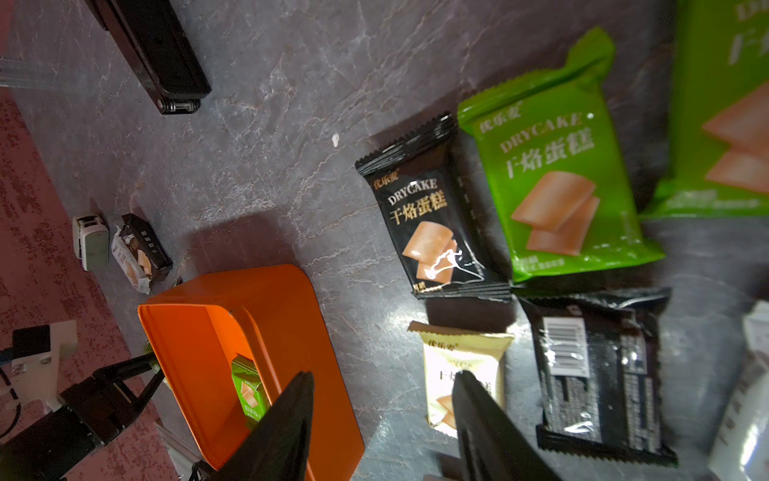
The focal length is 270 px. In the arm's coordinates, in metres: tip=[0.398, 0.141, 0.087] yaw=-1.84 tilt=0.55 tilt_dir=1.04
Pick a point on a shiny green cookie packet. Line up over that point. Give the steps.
Shiny green cookie packet: pixel (538, 122)
Where the gripper would land: (441, 301)
Error right in the image ~ 0.032 m
Error up in the image ~ 0.084 m
Image right, in the arm's axes = (cos(yaw), sin(yaw)) = (cos(-1.84), sin(-1.84)) = (-0.266, -0.964)
Image up, in the arm's axes = (-sin(yaw), cos(yaw)) = (0.964, -0.266)
Move = error right * image right + error up * image up = 0.032 * (-0.266, -0.964) + 0.084 * (0.964, -0.266) = (0.072, -0.053) m
New position = tip + move = (0.398, 0.141) + (0.072, -0.053) = (0.470, 0.088) m
Distance to move = sqrt(0.072**2 + (-0.053)**2) = 0.089 m
Already lined up (within 0.02 m)? 0.089 >= 0.02, so no
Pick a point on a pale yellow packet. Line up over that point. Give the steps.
Pale yellow packet: pixel (457, 349)
Where the gripper would land: (441, 301)
Error right in the image ~ 0.012 m
Error up in the image ~ -0.024 m
Image right, in the arm's axes = (cos(yaw), sin(yaw)) = (cos(-1.84), sin(-1.84)) = (-0.266, -0.964)
Image up, in the arm's axes = (-sin(yaw), cos(yaw)) = (0.964, -0.266)
Move = error right * image right + error up * image up = 0.012 * (-0.266, -0.964) + (-0.024) * (0.964, -0.266) = (-0.026, -0.005) m
New position = tip + move = (0.398, 0.141) + (-0.026, -0.005) = (0.372, 0.136) m
Distance to move = sqrt((-0.026)**2 + (-0.005)**2) = 0.026 m
Already lined up (within 0.02 m)? 0.026 >= 0.02, so no
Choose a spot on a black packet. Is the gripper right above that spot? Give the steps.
Black packet: pixel (409, 174)
Where the gripper would land: (441, 301)
Error right in the image ~ -0.018 m
Error up in the image ~ 0.062 m
Image right, in the arm's axes = (cos(yaw), sin(yaw)) = (cos(-1.84), sin(-1.84)) = (-0.266, -0.964)
Image up, in the arm's axes = (-sin(yaw), cos(yaw)) = (0.964, -0.266)
Move = error right * image right + error up * image up = -0.018 * (-0.266, -0.964) + 0.062 * (0.964, -0.266) = (0.065, 0.001) m
New position = tip + move = (0.398, 0.141) + (0.065, 0.001) = (0.463, 0.142) m
Distance to move = sqrt(0.065**2 + 0.001**2) = 0.065 m
Lined up (within 0.02 m)? 0.065 >= 0.02, so no
